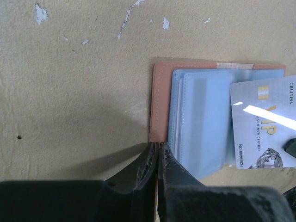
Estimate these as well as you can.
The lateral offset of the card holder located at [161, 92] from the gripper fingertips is 0.2 centimeters to the right.
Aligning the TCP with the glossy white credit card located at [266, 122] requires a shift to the right.
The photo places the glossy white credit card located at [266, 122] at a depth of 17.4 centimeters.
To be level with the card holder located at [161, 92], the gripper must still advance 2.5 centimeters.
